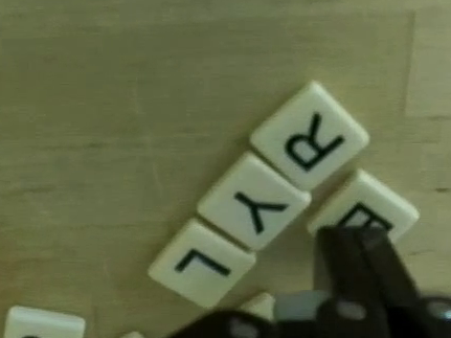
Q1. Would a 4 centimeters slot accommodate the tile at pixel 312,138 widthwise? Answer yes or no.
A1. Yes

